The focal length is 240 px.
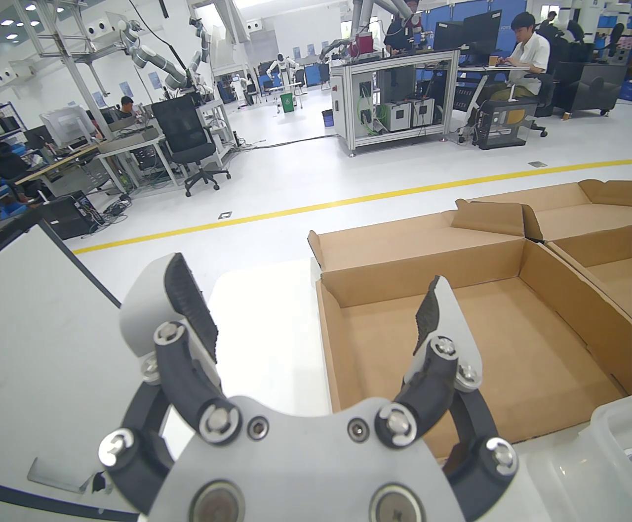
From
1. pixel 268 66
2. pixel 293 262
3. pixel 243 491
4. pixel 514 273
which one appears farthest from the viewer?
pixel 268 66

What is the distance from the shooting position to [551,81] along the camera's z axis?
228.7cm

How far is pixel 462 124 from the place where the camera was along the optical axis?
270.7cm

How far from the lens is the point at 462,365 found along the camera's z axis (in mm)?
78

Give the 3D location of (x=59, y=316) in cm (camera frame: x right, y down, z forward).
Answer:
(-46.4, 9.7, 40.9)

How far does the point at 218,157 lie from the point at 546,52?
3.862 m

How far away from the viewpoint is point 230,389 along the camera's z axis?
12.46 inches

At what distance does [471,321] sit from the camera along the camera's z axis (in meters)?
0.316

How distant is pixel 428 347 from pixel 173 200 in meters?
3.337

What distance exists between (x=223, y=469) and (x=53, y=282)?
0.581 meters

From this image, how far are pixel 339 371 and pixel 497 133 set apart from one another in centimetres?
332.6

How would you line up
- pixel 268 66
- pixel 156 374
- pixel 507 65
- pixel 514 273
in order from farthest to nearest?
1. pixel 268 66
2. pixel 507 65
3. pixel 514 273
4. pixel 156 374

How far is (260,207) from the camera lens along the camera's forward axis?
228.2cm

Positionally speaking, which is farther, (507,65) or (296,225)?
(507,65)

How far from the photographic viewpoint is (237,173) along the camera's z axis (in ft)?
10.212

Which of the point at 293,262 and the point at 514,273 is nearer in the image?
the point at 514,273

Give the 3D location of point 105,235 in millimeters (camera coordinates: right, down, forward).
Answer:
(-2249, -321, 2516)

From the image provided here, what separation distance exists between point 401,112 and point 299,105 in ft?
11.997

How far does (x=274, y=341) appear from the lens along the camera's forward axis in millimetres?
364

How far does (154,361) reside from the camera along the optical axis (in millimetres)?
75

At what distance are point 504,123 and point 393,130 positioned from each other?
115.5cm

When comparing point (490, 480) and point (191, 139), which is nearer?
point (490, 480)

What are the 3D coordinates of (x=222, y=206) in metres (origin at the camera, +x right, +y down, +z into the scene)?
(-0.890, -0.596, 2.451)
